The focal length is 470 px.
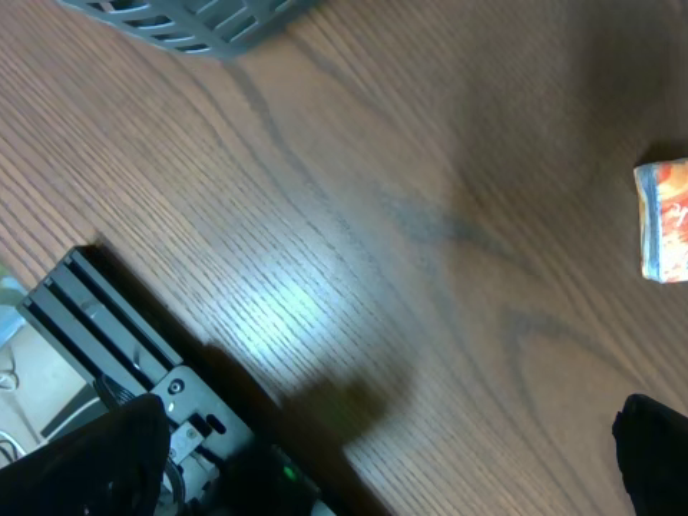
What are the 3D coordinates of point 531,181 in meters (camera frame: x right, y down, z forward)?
(0.123, -0.050, 0.295)

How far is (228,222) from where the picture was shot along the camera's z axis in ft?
1.072

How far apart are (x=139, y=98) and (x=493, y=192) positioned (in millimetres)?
248

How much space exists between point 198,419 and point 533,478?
9.02 inches

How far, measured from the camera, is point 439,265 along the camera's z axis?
308 millimetres

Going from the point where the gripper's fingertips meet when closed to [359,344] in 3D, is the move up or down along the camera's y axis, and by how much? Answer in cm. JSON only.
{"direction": "down", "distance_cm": 2.5}

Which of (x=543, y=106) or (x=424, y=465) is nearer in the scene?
(x=543, y=106)

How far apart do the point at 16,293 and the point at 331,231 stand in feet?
0.765

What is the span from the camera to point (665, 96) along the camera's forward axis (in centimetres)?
27.9

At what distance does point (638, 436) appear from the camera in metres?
0.082

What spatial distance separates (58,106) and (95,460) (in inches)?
13.14

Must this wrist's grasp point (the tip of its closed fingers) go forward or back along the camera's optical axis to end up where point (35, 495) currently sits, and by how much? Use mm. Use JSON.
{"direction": "back", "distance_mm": 29}

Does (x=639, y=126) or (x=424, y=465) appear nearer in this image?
(x=639, y=126)

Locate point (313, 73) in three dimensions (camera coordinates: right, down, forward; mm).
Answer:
(-20, -122, 311)

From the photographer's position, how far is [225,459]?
1.001 ft

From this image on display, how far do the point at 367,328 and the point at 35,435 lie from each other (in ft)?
0.841

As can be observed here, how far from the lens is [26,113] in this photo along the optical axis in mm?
342

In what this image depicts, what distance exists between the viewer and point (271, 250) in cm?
32.4

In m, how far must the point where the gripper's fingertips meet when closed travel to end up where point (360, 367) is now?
0.230

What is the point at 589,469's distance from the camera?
302 millimetres

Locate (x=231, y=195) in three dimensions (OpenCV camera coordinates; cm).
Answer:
(-7.6, -4.2, 32.5)

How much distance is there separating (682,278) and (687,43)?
151mm

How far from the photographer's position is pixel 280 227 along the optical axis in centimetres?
32.2

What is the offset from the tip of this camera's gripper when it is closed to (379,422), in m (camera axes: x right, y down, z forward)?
(0.017, 0.080, 0.227)

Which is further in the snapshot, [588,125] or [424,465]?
[424,465]
